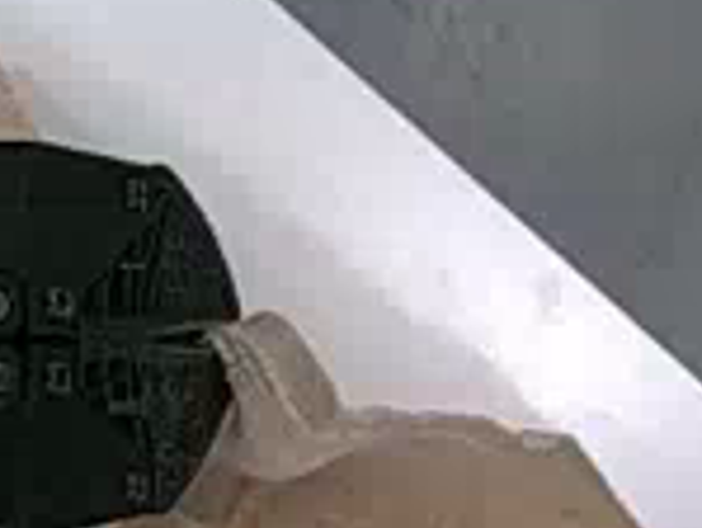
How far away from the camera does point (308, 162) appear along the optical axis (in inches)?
18.18

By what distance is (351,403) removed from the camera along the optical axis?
0.447 meters

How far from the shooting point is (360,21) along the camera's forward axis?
1505mm

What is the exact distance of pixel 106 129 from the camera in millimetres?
421

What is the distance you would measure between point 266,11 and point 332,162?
2.72 inches

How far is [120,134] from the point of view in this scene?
423mm

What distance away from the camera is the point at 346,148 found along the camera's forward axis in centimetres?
47.2

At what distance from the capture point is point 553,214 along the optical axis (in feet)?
5.310

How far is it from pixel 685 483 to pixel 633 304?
1.169 meters

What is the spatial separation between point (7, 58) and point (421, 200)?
0.178 metres

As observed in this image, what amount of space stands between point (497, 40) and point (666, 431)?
118.3 centimetres

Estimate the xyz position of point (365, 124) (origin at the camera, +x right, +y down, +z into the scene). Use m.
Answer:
(0.009, -0.063, 0.480)

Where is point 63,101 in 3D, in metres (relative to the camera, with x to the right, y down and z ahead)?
(-0.103, -0.059, 0.416)

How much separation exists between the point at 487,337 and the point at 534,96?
1.223 m

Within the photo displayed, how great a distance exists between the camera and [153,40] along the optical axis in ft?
1.437

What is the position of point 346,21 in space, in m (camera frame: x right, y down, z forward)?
(0.002, -0.338, 1.493)

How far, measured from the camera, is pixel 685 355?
5.610ft

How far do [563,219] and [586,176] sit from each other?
0.098 metres
